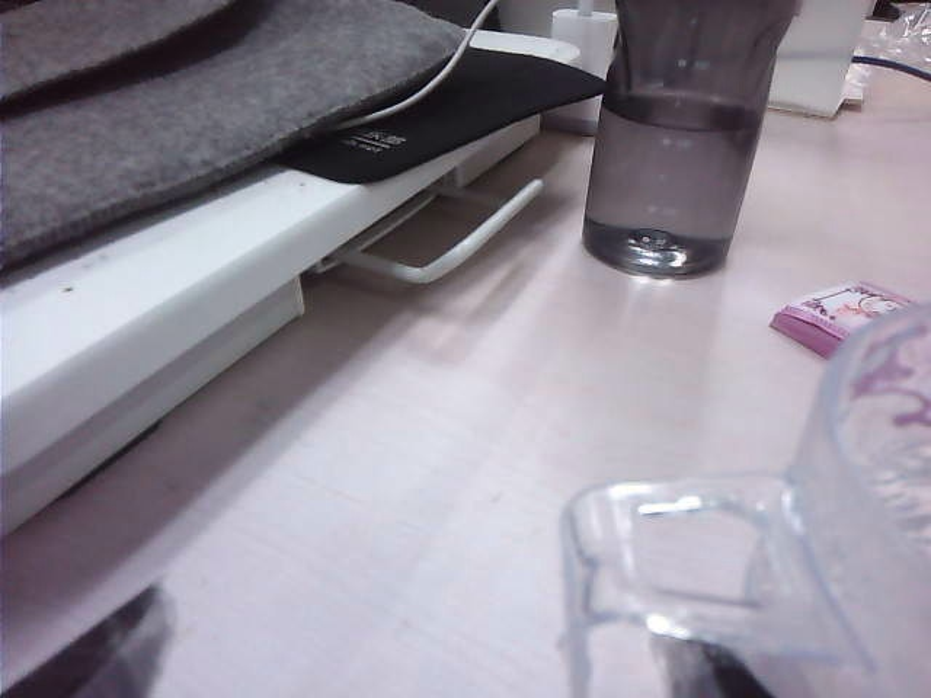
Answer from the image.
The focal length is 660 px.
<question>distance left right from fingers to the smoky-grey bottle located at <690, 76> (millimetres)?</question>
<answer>Right: 90 millimetres</answer>
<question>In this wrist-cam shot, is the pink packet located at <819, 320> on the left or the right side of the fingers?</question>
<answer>Right</answer>
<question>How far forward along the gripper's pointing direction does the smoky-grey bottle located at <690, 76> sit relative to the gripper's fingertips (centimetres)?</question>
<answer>21.5 centimetres</answer>
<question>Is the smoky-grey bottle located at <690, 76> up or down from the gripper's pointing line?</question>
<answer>Up</answer>
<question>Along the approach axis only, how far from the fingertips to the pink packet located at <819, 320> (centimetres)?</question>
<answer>17.0 centimetres</answer>
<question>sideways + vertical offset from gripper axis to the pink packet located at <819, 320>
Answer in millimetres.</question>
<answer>Right: 141 millimetres; down: 36 millimetres</answer>
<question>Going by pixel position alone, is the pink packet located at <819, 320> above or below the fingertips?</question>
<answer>Above</answer>
